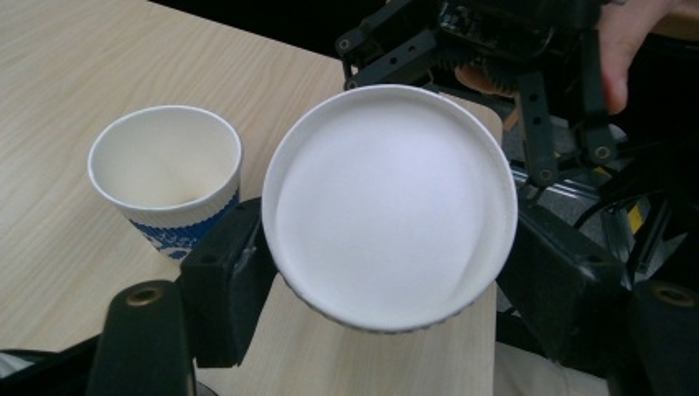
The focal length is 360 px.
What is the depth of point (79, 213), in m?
0.27
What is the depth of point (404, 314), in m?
0.07
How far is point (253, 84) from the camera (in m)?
0.38
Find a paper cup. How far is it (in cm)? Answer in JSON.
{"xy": [165, 154], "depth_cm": 23.9}
